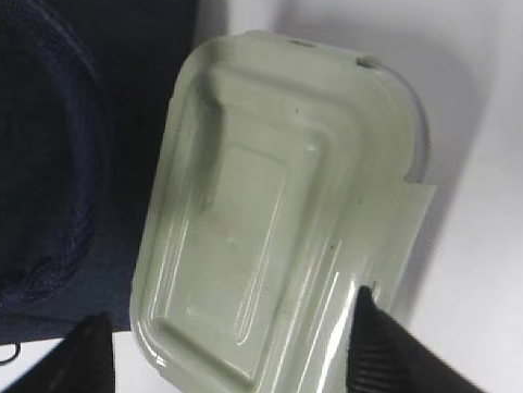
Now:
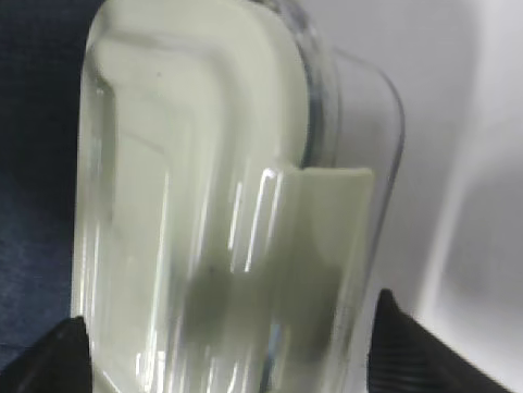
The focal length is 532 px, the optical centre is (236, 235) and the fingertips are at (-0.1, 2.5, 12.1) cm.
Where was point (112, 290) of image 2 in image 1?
[201, 263]
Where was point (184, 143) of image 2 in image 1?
[312, 160]
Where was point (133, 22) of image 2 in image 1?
[262, 66]
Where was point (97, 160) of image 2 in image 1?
[195, 163]
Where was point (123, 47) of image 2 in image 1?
[251, 82]
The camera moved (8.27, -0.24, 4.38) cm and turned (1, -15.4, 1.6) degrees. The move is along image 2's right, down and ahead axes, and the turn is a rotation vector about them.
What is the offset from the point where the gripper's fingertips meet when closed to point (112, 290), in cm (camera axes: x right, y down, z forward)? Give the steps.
Match in image 1: (201, 263)
Lens distortion: small
Corrected for the turn = (201, 263) rotated by (-1, 15.4, -1.6) degrees = (347, 272)
Shift in x = 347 - 112 = 235 px
Pixels from centre = 347 - 236 = 111 px
Depth = (focal length · move right - pixels from centre · move ahead) / shift = (532 · 8.27 - 111 · 4.38) / 235 = (4399.64 - 486.18) / 235 = 3913.46 / 235 = 16.7 cm
Right of the camera = (x - centre x) · depth / focal length = (112 - 236) · 16.7 / 532 = -3.9 cm
Down from the camera = (y - centre y) · depth / focal length = (290 - 235) · 16.7 / 532 = 1.7 cm
Offset = (right, down, depth) - fingertips = (-3.9, 1.7, 16.7) - (-0.1, 2.5, 12.1) = (-3.8, -0.8, 4.6) cm
Between the fingers? no
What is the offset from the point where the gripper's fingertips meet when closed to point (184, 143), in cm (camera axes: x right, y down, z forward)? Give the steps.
Match in image 1: (312, 160)
Lens distortion: small
Corrected for the turn = (312, 160) rotated by (-1, 15.4, -1.6) degrees = (465, 160)
Shift in x = 465 - 184 = 281 px
Pixels from centre = 465 - 236 = 229 px
Depth = (focal length · move right - pixels from centre · move ahead) / shift = (532 · 8.27 - 229 · 4.38) / 281 = (4399.64 - 1003.02) / 281 = 3396.62 / 281 = 12.1 cm
Right of the camera = (x - centre x) · depth / focal length = (184 - 236) · 12.1 / 532 = -1.2 cm
Down from the camera = (y - centre y) · depth / focal length = (143 - 235) · 12.1 / 532 = -2.1 cm
Offset = (right, down, depth) - fingertips = (-1.2, -2.1, 12.1) - (-0.1, 2.5, 12.1) = (-1.1, -4.6, 0.0) cm
Between the fingers? no
